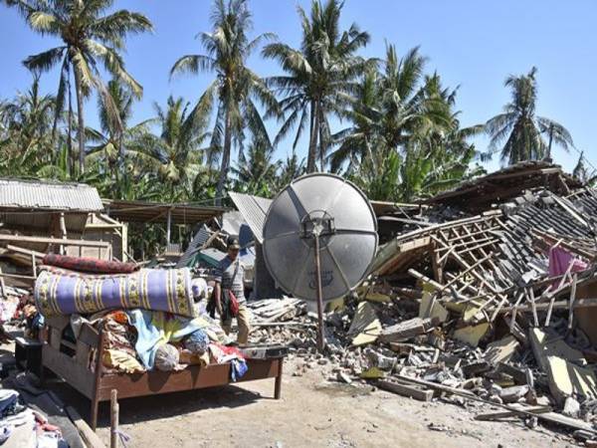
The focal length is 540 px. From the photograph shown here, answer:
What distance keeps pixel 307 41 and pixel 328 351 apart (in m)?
21.2

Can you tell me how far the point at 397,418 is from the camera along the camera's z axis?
5781 millimetres

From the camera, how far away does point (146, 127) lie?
115 feet

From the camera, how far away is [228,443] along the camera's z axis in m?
4.84

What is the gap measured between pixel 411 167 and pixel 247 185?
43.3 ft

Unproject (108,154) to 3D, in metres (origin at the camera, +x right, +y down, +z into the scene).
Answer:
(-11.09, -4.05, 31.75)

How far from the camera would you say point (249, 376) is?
5.88 meters

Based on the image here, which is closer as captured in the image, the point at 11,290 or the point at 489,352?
the point at 489,352

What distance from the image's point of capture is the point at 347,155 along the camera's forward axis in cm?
2853

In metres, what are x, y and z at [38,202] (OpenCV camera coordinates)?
(-7.33, -0.60, 15.29)

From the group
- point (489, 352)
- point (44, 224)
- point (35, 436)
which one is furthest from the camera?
point (44, 224)

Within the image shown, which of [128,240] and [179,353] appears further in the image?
[128,240]

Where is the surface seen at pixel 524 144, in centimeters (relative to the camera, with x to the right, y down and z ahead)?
(1483, -518, 3553)

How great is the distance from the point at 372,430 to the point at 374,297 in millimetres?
5355

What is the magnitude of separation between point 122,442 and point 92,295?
135cm

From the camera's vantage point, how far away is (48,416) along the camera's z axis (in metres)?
4.70

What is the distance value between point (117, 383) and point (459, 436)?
10.7 ft

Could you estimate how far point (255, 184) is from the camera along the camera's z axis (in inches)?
1125

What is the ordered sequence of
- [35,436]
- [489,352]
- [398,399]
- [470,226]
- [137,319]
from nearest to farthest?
1. [35,436]
2. [137,319]
3. [398,399]
4. [489,352]
5. [470,226]

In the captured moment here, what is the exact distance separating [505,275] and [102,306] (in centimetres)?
751

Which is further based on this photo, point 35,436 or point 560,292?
point 560,292

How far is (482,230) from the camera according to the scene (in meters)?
11.4

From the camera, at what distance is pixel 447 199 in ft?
48.2
